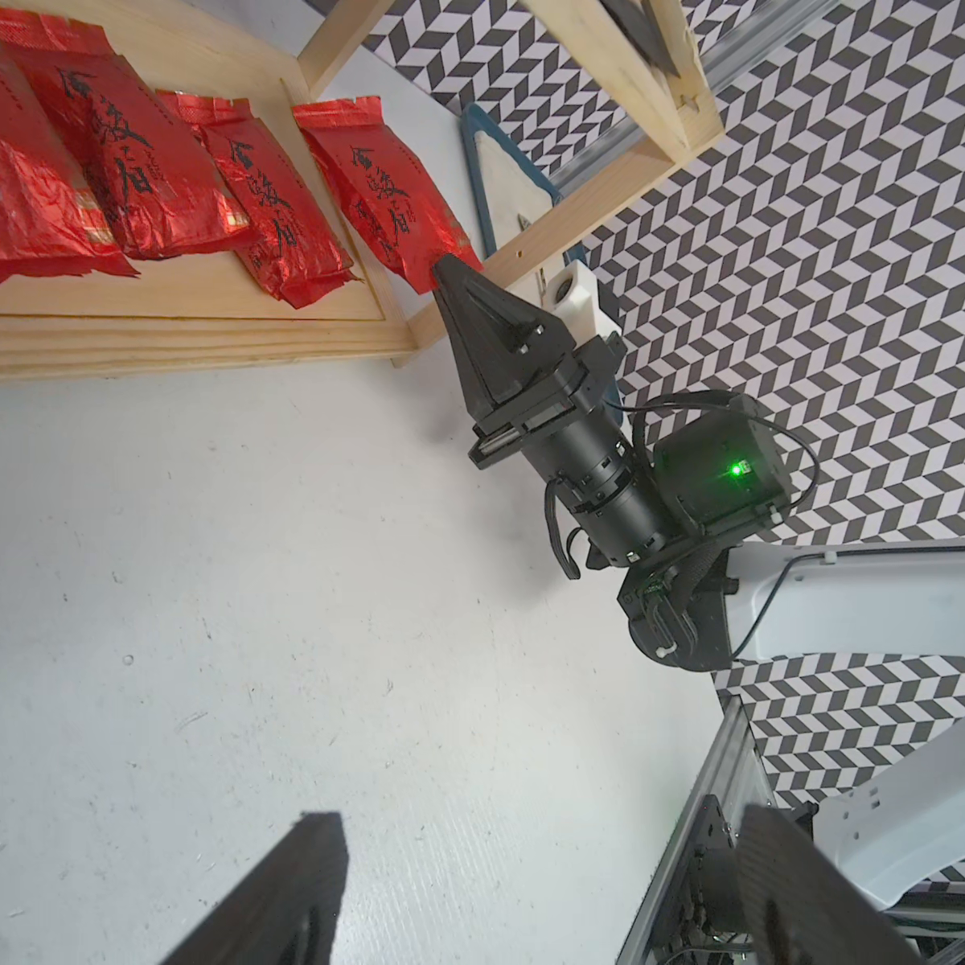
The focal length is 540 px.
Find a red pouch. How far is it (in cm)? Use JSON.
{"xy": [387, 195], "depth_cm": 29.4}
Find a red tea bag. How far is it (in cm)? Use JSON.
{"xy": [296, 259], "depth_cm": 27.1}
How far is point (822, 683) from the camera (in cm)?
72.2
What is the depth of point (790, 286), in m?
0.670
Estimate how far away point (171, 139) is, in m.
0.228
